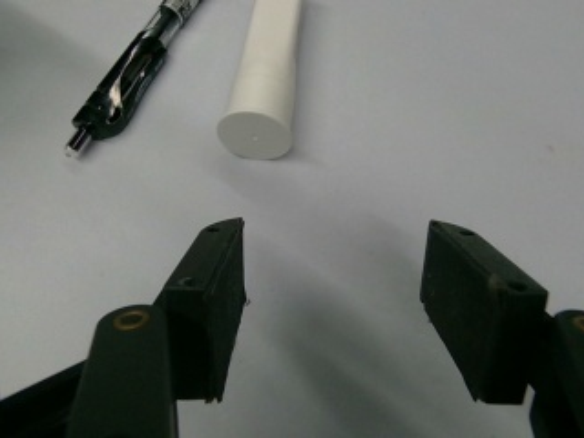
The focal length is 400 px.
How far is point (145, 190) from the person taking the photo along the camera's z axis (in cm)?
14.6

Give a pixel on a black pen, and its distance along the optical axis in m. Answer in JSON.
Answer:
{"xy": [128, 77], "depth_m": 0.157}

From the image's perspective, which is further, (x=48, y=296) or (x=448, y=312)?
(x=48, y=296)

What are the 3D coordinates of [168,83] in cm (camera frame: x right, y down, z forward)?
(-5.2, -5.7, 16.7)

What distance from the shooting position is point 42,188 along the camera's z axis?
0.15 meters

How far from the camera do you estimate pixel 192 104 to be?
6.39 inches

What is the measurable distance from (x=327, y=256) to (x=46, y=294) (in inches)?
3.71

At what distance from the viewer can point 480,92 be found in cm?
16.4

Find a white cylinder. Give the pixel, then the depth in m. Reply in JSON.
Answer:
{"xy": [265, 77], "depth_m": 0.136}

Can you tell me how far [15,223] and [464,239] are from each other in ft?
0.48

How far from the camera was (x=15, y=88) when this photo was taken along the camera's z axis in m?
0.17

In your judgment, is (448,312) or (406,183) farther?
(406,183)

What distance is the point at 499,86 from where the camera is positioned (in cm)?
16.5

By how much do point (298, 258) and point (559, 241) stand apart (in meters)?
0.09

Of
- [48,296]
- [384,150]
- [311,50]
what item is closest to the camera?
[48,296]

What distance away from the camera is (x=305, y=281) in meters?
0.13

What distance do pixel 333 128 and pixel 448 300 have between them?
0.09 m

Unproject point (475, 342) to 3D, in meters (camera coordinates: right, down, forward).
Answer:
(0.034, 0.023, 0.074)

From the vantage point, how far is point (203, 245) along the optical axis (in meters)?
0.09
